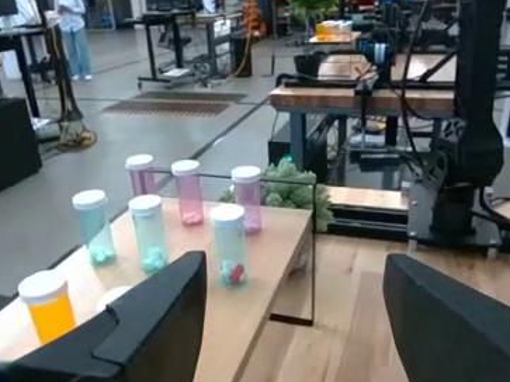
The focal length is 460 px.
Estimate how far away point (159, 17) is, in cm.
536.0
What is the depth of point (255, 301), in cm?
34.1
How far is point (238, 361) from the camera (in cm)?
28.6
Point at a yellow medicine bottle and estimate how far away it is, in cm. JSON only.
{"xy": [42, 290], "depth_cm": 26.4}
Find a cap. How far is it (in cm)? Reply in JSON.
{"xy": [139, 162], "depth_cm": 46.1}
